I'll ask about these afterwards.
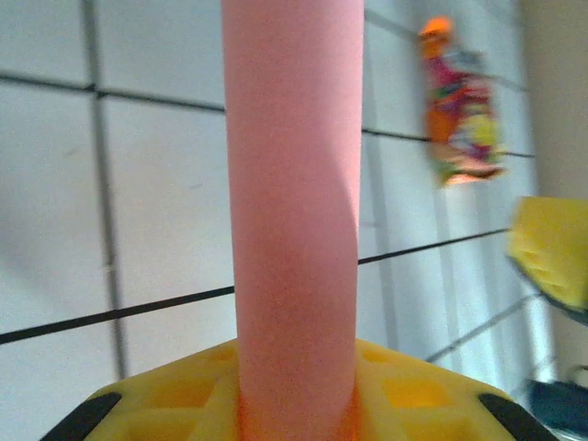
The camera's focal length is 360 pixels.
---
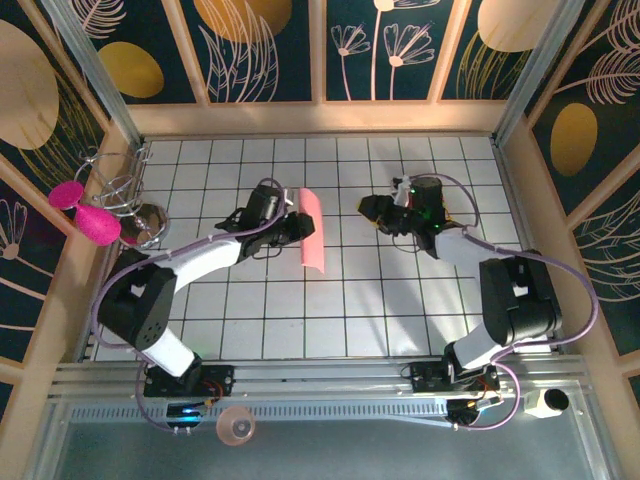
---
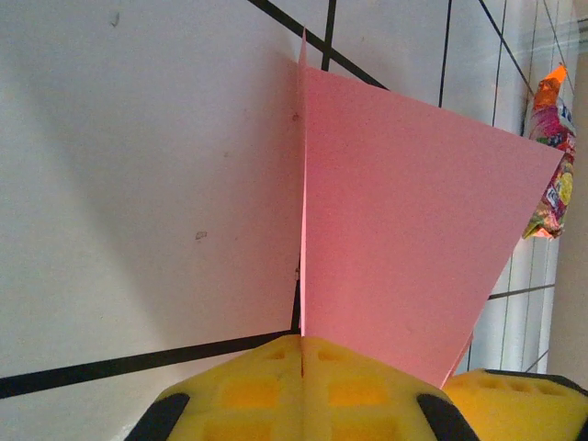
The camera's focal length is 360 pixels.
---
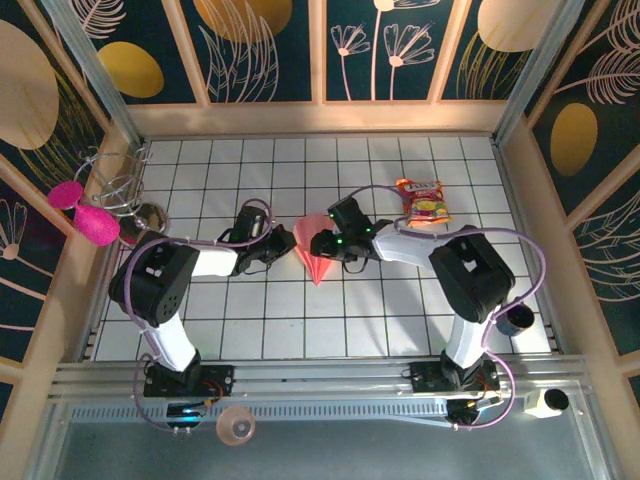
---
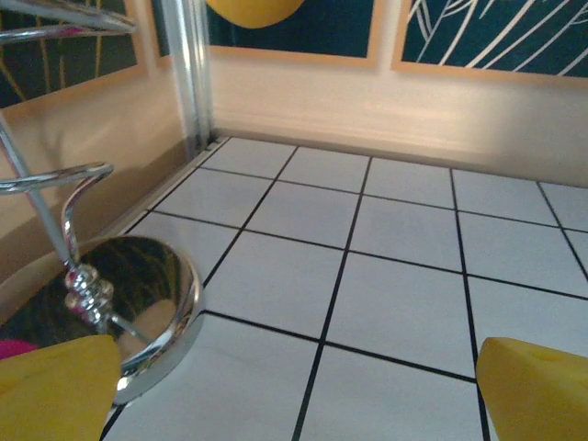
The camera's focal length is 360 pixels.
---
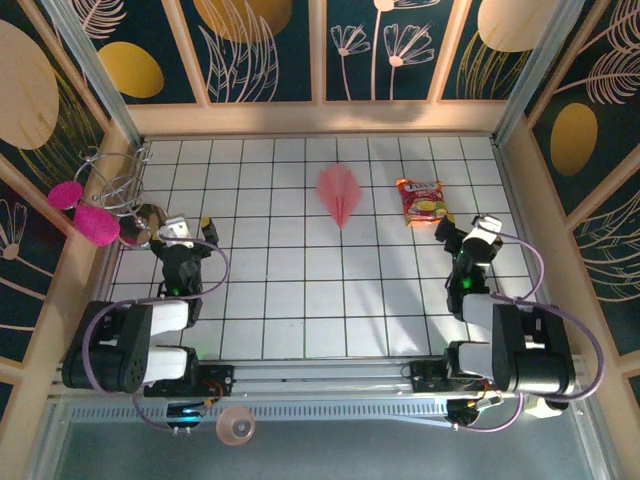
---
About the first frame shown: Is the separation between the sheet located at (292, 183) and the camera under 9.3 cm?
Yes.

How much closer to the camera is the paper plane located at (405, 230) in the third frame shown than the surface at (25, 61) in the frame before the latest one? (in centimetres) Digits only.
16.6

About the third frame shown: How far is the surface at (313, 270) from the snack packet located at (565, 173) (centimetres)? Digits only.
33.9

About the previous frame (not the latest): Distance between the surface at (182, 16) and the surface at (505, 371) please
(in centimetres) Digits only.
50.8

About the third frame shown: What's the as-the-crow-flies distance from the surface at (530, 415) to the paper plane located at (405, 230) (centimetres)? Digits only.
9.2

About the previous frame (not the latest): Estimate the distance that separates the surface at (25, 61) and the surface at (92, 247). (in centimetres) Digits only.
16.8

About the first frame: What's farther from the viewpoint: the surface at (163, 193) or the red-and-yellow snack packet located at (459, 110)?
red-and-yellow snack packet located at (459, 110)

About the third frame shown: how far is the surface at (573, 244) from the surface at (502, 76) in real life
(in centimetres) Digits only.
45.3

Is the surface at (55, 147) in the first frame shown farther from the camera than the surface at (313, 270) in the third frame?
Yes.

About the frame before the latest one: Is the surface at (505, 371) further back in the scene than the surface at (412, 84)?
No.

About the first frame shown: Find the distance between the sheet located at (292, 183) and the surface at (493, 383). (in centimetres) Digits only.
46.1

